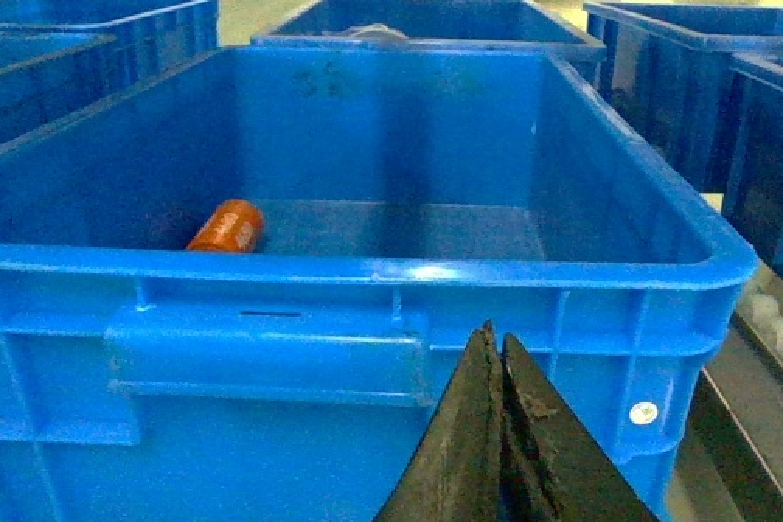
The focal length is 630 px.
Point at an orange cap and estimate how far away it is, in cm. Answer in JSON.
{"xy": [229, 224], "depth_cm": 49.6}
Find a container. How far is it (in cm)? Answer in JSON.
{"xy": [378, 272], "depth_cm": 19.2}
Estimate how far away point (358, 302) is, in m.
0.203
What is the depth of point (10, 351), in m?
0.214
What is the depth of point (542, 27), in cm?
85.6
